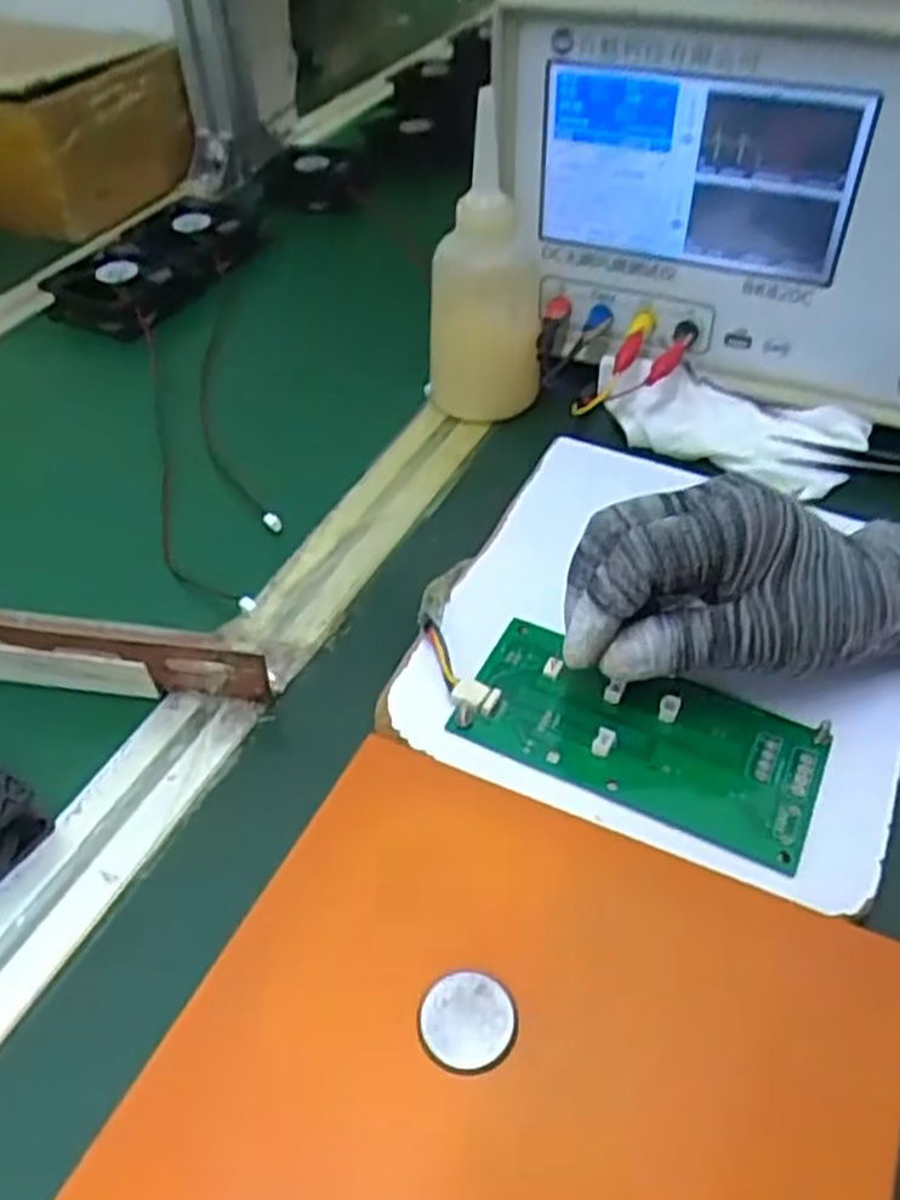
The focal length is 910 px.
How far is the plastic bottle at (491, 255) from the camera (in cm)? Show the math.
Endpoints: (485, 85), (485, 423)
Real size ≈ 18.3 cm
Size in the image = 423 - 85 = 338 px
Distance = focal length × real size / size in the image = 910 × 18.3 / 338 = 49.3 cm
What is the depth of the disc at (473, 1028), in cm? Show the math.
Endpoints: (466, 970), (466, 1075)
Real size ≈ 3.2 cm
Size in the image = 1075 - 970 = 105 px
Distance = focal length × real size / size in the image = 910 × 3.2 / 105 = 27.7 cm
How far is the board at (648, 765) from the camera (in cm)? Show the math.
Endpoints: (477, 674), (814, 810)
Real size ≈ 13.9 cm
Size in the image = √((814 - 477)² + (810 - 674)²) = 363 px
Distance = focal length × real size / size in the image = 910 × 13.9 / 363 = 34.8 cm
